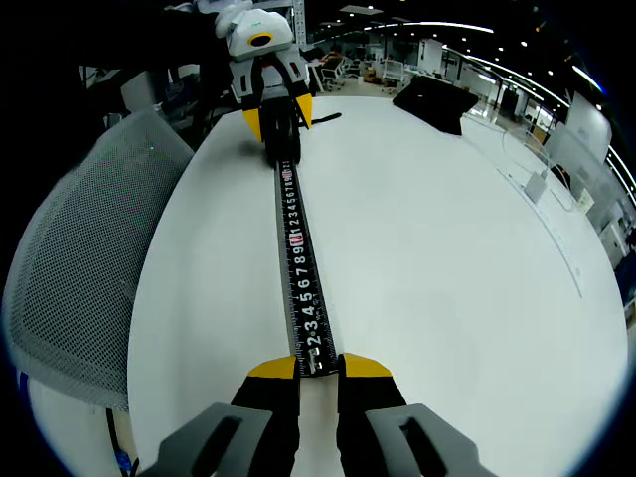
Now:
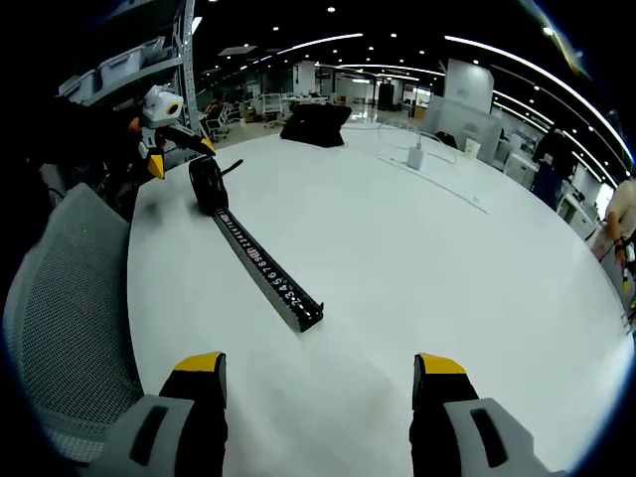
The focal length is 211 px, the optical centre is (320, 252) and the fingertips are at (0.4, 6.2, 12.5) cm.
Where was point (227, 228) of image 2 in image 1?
[281, 188]
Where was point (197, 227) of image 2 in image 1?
[255, 176]
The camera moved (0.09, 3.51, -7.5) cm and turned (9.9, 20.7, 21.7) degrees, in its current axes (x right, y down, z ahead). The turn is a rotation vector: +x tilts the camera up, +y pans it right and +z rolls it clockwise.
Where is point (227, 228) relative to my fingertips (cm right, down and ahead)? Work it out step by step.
In image 1: (281, 188)
Lens distortion: too large to triangulate
Estimated depth ≈ 25.9 cm
Right of the camera ≈ -12.4 cm
Down from the camera ≈ -3.2 cm
From the fingertips = (right, down, depth) - fingertips = (-12.4, -3.2, 25.9) - (0.4, 6.2, 12.5) = (-12.8, -9.4, 13.4) cm
If I closed now, would that point be between the fingertips? no
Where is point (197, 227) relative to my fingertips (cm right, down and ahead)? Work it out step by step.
In image 1: (255, 176)
Lens distortion: too large to triangulate
Estimated depth ≈ 28.0 cm
Right of the camera ≈ -18.8 cm
Down from the camera ≈ -3.8 cm
From the fingertips = (right, down, depth) - fingertips = (-18.8, -3.8, 28.0) - (0.4, 6.2, 12.5) = (-19.2, -10.0, 15.5) cm
If I closed now, would that point be between the fingertips? no
